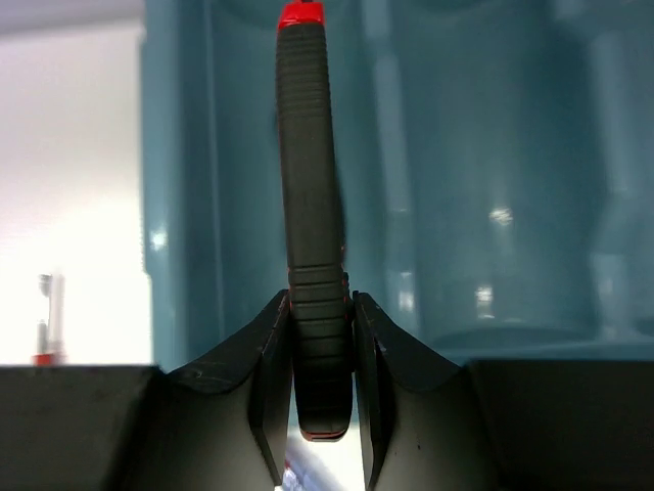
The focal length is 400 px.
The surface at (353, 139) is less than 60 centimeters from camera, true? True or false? true
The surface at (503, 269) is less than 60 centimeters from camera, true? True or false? true
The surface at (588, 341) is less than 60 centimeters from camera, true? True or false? true
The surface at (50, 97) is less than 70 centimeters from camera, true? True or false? true
